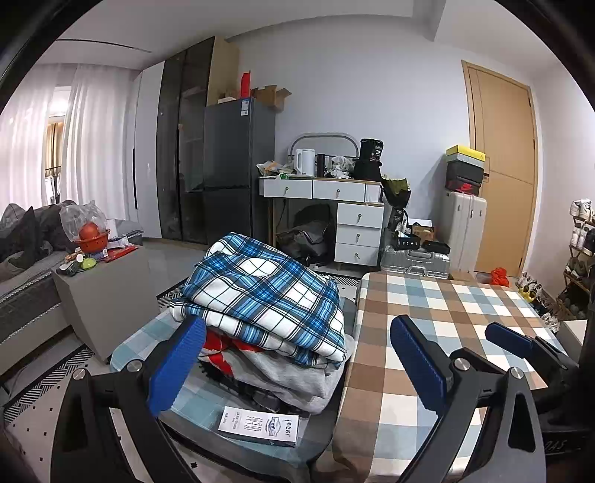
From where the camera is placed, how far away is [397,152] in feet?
5.61

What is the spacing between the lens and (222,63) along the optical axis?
1588mm

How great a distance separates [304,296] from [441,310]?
444mm

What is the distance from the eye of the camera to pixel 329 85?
1.67 meters

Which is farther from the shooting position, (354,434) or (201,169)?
(201,169)

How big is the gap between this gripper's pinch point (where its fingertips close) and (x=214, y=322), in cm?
17.1

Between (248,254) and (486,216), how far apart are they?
217.4 centimetres

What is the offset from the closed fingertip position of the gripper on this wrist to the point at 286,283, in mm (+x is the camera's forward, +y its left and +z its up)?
(213, 16, -11)

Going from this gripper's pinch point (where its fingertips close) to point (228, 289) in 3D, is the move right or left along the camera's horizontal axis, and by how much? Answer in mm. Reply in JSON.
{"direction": "left", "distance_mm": 89}

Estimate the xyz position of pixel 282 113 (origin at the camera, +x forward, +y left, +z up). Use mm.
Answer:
(1896, 144, 1335)

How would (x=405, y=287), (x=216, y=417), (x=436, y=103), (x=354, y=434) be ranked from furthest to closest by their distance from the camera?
1. (x=436, y=103)
2. (x=405, y=287)
3. (x=216, y=417)
4. (x=354, y=434)

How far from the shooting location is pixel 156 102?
5.677 ft

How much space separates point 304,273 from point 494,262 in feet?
7.39

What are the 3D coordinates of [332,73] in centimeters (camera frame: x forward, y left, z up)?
(161.6, -32.6, 167.4)

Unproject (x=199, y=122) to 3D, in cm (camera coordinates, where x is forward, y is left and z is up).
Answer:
(171.6, 90.1, 120.2)

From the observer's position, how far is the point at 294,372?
0.955ft

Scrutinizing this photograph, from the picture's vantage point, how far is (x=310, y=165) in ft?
5.17

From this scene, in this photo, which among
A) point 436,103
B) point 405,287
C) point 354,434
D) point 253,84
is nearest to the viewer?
point 354,434

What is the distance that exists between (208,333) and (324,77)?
2.25 meters

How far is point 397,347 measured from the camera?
9.7 cm

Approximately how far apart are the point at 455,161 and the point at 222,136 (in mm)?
1856

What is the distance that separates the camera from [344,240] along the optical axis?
1.67 m

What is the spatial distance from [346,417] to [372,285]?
460 millimetres

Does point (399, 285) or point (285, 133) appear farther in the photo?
point (285, 133)

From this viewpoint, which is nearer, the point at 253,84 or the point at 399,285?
the point at 399,285

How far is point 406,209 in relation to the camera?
1.85 m

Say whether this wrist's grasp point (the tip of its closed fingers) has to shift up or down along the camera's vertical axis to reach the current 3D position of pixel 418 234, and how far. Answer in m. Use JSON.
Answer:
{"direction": "up", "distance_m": 0.157}
